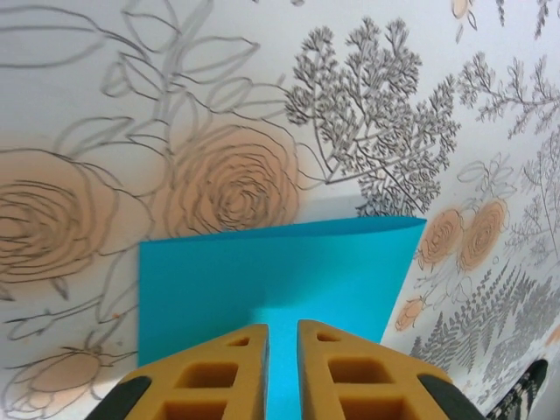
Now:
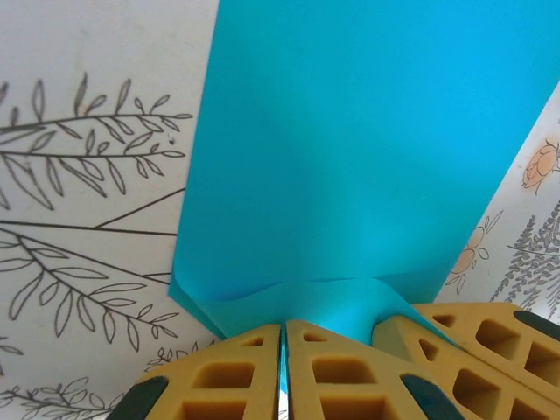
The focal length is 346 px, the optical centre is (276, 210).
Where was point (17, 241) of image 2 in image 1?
out of view
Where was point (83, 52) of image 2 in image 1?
out of view
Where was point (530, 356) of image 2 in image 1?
out of view
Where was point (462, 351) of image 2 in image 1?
out of view
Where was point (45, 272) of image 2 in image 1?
out of view
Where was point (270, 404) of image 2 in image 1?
on the gripper
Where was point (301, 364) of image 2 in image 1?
on the gripper
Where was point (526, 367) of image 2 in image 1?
out of view
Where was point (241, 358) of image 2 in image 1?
on the gripper
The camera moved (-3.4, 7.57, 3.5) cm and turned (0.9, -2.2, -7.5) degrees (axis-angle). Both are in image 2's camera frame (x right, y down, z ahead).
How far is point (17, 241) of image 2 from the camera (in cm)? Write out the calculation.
In image 1: out of view, so can't triangulate
Estimated depth ≈ 5.4 cm
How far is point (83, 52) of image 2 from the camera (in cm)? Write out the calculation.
In image 1: out of view, so can't triangulate
Estimated depth ≈ 4.8 cm
